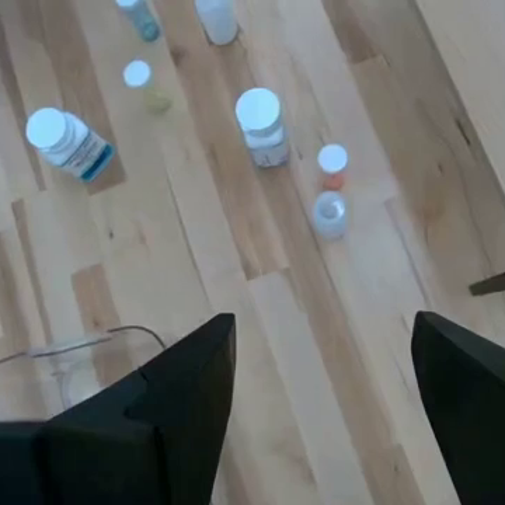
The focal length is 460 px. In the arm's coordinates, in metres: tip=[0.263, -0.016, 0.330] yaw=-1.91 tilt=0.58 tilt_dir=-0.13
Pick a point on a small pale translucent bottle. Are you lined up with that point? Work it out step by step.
Small pale translucent bottle: at (139, 72)
Spot straight below the gripper: (340, 345)
Error right in the image: about -0.185 m
Error up in the image: about 0.256 m
Image right, in the arm's axes = (cos(yaw), sin(yaw)) = (cos(-1.91), sin(-1.91)) = (-0.333, -0.943)
Image up, in the arm's axes = (-sin(yaw), cos(yaw)) = (0.943, -0.333)
Move = error right * image right + error up * image up = -0.185 * (-0.333, -0.943) + 0.256 * (0.943, -0.333) = (0.303, 0.089) m
Goal = tip + move = (0.263, -0.016) + (0.303, 0.089) = (0.566, 0.073) m
Length of the move = sqrt(0.303^2 + 0.089^2) = 0.316 m
Lined up (within 0.02 m)? 0.316 >= 0.02, so no
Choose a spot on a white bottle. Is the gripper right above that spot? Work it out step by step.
White bottle: at (257, 111)
Spot straight below the gripper: (340, 345)
Error right in the image: about -0.066 m
Error up in the image: about 0.197 m
Image right, in the arm's axes = (cos(yaw), sin(yaw)) = (cos(-1.91), sin(-1.91)) = (-0.333, -0.943)
Image up, in the arm's axes = (-sin(yaw), cos(yaw)) = (0.943, -0.333)
Move = error right * image right + error up * image up = -0.066 * (-0.333, -0.943) + 0.197 * (0.943, -0.333) = (0.208, -0.003) m
Goal = tip + move = (0.263, -0.016) + (0.208, -0.003) = (0.471, -0.019) m
Length of the move = sqrt(0.208^2 + (-0.003)^2) = 0.208 m
Lined up (within 0.02 m)? 0.208 >= 0.02, so no
